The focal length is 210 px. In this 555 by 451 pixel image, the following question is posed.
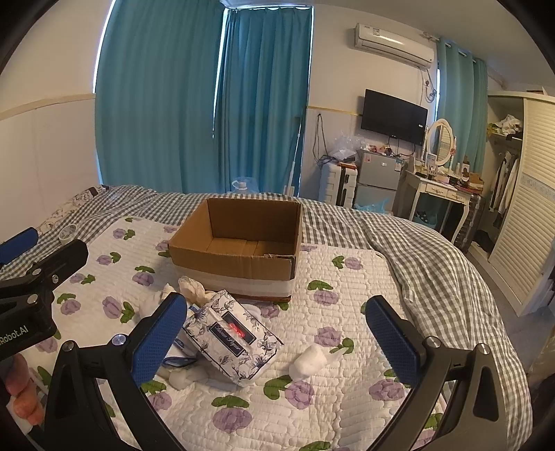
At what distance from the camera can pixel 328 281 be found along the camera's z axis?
0.415 meters

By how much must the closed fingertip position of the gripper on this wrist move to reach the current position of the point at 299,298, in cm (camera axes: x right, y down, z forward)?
(4.0, 8.4, 24.9)

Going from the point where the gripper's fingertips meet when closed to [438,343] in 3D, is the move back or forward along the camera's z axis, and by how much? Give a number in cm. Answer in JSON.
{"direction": "back", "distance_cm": 7.1}

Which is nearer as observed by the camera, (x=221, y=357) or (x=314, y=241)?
(x=221, y=357)

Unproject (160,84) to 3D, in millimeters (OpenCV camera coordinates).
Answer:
(-733, -933, 961)

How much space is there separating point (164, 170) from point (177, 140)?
0.250 metres

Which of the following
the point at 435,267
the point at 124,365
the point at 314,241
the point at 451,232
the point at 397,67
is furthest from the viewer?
the point at 451,232

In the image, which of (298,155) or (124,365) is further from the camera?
(298,155)

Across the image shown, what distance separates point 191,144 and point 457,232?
2640 millimetres

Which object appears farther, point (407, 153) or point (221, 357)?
point (407, 153)

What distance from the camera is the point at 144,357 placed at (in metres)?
0.061

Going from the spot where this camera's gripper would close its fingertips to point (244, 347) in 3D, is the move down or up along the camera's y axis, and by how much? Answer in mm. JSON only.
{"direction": "down", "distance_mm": 101}

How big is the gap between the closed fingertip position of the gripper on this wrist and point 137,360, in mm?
91

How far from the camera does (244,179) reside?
7.215ft

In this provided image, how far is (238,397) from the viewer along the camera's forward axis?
215mm

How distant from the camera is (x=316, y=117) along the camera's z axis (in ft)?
6.052

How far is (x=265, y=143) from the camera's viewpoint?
6.797ft

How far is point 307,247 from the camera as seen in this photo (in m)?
0.501

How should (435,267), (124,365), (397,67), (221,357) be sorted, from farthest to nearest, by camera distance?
(397,67) > (435,267) > (221,357) > (124,365)

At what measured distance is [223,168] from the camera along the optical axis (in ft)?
7.213

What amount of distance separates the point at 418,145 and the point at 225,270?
2.283 meters

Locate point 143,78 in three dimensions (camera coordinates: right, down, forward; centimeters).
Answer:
(-75.8, -87.1, 79.8)

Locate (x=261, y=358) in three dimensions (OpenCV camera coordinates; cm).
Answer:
(-1.8, 15.3, 22.8)

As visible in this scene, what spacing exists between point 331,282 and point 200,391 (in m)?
0.310

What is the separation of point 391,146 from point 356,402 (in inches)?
86.27

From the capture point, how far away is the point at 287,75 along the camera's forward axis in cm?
169.4

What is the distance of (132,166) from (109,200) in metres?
0.444
